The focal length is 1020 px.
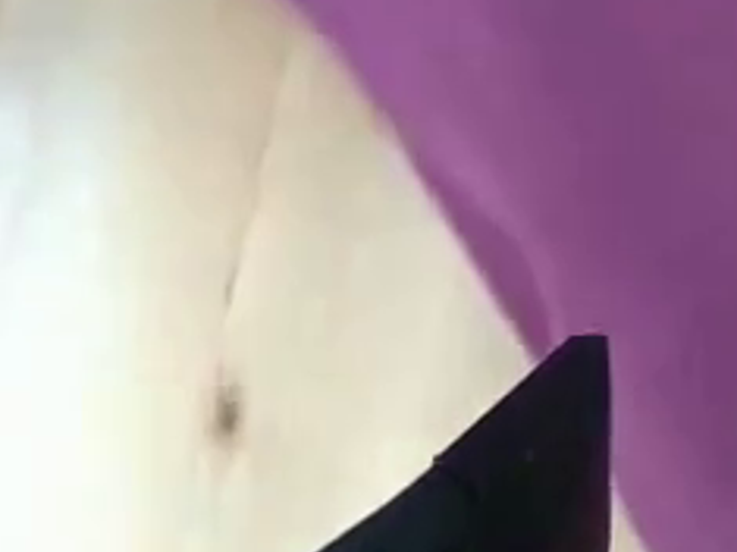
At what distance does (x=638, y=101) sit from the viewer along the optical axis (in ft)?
0.526

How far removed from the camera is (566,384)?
91 millimetres

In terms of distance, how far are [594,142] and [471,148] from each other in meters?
0.023

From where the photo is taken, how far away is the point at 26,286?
0.800 ft

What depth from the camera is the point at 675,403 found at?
0.155 metres

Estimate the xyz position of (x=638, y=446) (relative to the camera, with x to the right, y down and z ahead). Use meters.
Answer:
(0.043, 0.027, 0.158)

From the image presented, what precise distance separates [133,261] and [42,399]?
3.8cm

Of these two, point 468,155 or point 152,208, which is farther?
point 152,208

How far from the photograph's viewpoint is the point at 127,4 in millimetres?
230

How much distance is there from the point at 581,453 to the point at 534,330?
0.301ft

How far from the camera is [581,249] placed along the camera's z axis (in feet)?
0.542

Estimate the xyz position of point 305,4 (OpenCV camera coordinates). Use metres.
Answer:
(-0.012, -0.053, 0.202)

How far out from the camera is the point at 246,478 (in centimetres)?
20.5

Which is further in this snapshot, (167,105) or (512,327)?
(167,105)

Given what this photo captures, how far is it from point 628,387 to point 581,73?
2.08 inches

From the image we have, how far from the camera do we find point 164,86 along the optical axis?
223mm

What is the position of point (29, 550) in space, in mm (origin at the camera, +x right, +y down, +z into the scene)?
(-70, 58, 239)

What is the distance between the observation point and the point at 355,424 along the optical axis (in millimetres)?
191

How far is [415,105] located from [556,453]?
11.7 cm

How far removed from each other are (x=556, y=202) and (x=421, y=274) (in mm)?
29

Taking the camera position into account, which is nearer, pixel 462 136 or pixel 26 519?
pixel 462 136
